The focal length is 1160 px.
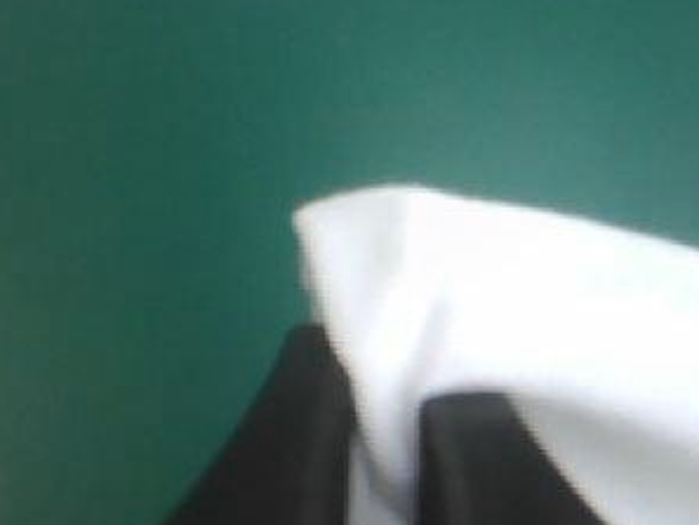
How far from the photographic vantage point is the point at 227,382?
11.01 inches

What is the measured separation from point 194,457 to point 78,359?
0.04m

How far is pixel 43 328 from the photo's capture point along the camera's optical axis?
29.6 centimetres

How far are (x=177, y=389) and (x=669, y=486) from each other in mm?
114

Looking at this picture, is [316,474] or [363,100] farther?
[363,100]

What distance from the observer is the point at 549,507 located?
0.279ft

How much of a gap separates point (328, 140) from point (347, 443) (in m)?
0.21

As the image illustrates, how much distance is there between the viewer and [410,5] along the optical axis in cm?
32.5

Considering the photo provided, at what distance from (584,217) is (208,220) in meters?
0.10

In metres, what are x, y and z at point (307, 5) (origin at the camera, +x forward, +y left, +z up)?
(0.332, 0.012, 0.074)

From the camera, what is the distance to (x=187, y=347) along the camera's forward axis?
286mm

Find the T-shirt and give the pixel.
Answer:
(580, 326)

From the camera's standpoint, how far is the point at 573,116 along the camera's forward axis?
0.30 m

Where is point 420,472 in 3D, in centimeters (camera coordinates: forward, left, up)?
(9.9, -0.6, -1.7)

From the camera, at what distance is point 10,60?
1.118 ft

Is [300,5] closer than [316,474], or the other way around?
[316,474]

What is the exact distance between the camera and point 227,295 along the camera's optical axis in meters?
0.29
